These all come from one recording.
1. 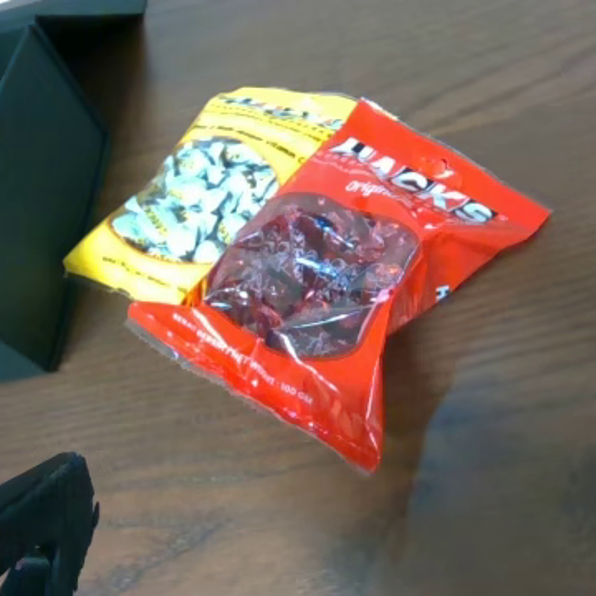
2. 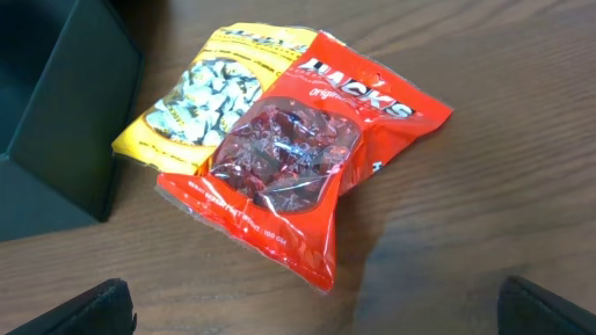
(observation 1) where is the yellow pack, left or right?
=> left
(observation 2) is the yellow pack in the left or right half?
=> left
